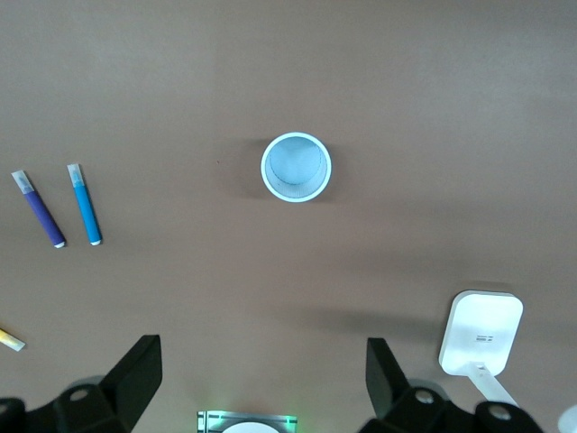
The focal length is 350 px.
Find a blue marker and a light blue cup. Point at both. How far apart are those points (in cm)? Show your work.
Blue marker: pixel (81, 191), depth ≈ 54.5 cm
Light blue cup: pixel (295, 164), depth ≈ 53.8 cm
Offset across the image ≈ 33.9 cm
Depth offset = 54.5 - 53.8 = 0.7 cm
Distance = √(offset across the image² + depth offset²) = √(33.9² + 0.7²) = 33.9 cm
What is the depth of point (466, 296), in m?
0.59
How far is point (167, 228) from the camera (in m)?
0.57
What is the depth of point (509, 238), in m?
0.58
